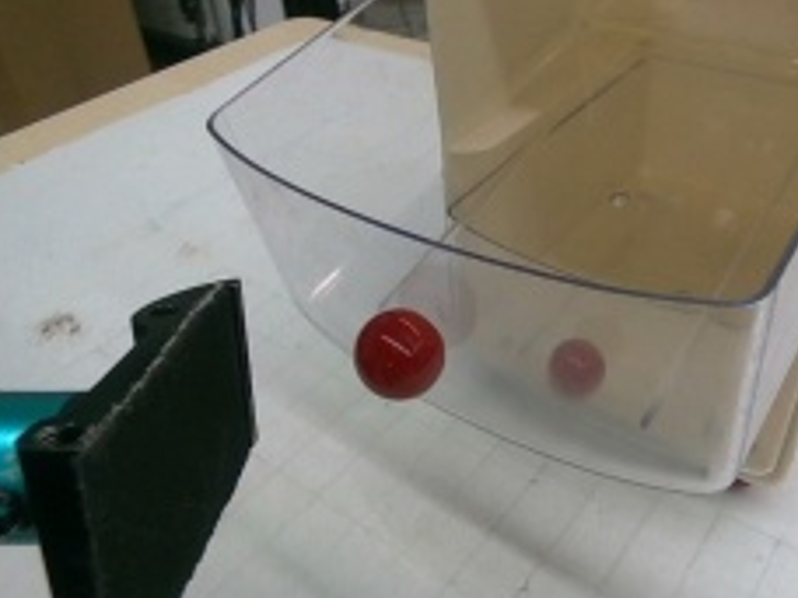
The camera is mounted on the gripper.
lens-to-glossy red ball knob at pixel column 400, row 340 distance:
0.140 m.
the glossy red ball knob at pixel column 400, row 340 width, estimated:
0.016 m.
